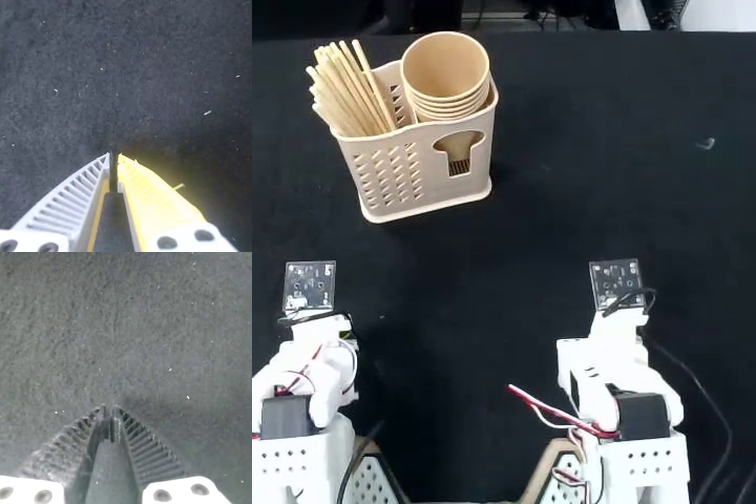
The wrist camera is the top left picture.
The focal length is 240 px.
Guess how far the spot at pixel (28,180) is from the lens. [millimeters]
Estimated at 145 mm.

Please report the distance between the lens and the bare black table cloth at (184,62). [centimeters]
That's 14.2 cm.

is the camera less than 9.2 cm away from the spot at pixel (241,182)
Nope.

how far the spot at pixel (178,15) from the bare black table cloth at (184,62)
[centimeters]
My estimate is 3.0 cm.

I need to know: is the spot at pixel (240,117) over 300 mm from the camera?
Nope.

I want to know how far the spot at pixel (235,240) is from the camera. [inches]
Maybe 5.2 in.

